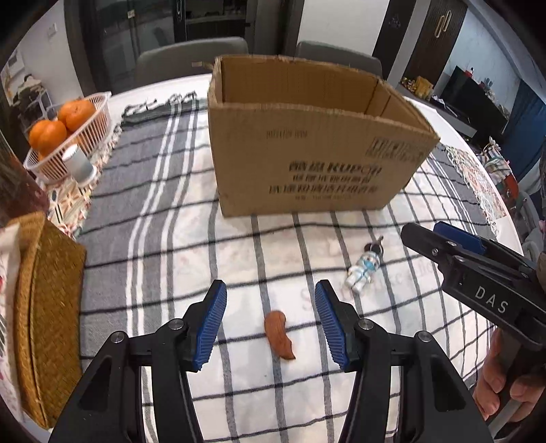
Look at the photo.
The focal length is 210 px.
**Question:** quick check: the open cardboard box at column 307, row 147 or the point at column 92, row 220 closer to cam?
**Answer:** The open cardboard box at column 307, row 147

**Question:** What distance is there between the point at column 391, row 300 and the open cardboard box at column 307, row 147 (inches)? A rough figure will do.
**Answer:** 8 inches

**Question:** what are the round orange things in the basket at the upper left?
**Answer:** they look like oranges or similar citrus fruit.

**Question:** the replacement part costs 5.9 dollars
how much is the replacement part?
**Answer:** 5.9 dollars

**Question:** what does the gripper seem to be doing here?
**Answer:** reaching for a small item on the table

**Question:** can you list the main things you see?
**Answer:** there's an open cardboard box, a basket of orange fruit, a small brown object, a little white and blue figure, a checked cloth, some chairs and black gripper arms.

